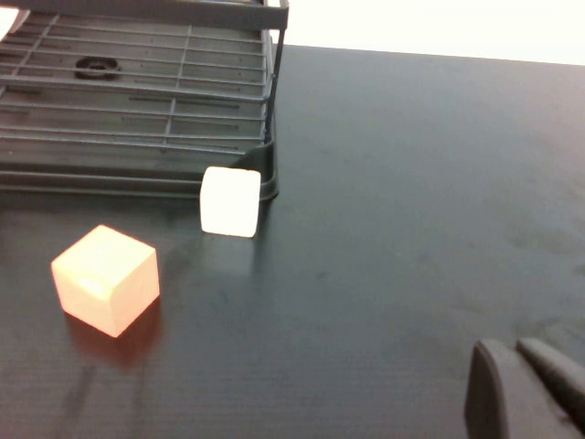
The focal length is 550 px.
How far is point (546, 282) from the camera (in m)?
0.360
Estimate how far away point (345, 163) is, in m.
0.432
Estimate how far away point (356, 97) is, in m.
0.513
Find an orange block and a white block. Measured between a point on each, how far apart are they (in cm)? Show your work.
Orange block: at (106, 274), depth: about 27.5 cm
White block: at (230, 191), depth: about 33.8 cm
Difference across the image: about 7.1 cm
Depth difference = 33.8 - 27.5 = 6.3 cm
Straight-line distance = sqrt(difference across the image^2 + depth difference^2) = sqrt(7.1^2 + 6.3^2) = 9.5 cm
